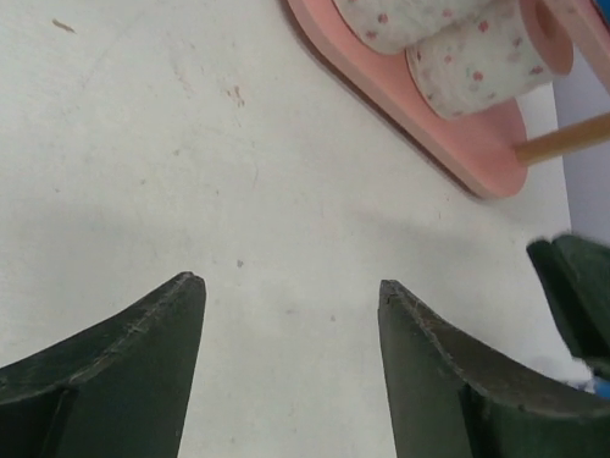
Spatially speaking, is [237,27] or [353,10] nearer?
[237,27]

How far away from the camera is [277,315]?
1.245ft

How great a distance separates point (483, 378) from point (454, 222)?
49.8cm

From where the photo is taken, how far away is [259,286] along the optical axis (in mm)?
374

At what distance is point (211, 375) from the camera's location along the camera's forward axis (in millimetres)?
335

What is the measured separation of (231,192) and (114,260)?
0.325ft

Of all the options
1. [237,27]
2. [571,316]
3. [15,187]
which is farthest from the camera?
[237,27]

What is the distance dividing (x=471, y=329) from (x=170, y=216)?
342 millimetres

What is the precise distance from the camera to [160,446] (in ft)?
0.362

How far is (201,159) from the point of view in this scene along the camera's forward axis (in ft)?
1.196

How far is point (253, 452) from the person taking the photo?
343mm

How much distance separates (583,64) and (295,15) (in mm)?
632

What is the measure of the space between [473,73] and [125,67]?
30.0 centimetres

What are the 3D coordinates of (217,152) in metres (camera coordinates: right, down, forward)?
(-0.062, -0.054, 0.374)

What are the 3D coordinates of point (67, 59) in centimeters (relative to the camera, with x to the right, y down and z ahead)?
(-14.2, -10.2, 31.5)

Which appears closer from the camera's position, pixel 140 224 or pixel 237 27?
pixel 140 224

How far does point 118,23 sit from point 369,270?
0.879 ft

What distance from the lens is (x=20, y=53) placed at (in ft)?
0.975

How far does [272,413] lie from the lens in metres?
0.359

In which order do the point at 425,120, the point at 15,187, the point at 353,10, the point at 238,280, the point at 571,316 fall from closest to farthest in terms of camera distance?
the point at 15,187, the point at 571,316, the point at 238,280, the point at 353,10, the point at 425,120

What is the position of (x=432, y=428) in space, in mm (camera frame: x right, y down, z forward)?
(21, 32, 85)

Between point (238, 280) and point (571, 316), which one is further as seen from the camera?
point (238, 280)

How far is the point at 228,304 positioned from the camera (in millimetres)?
354
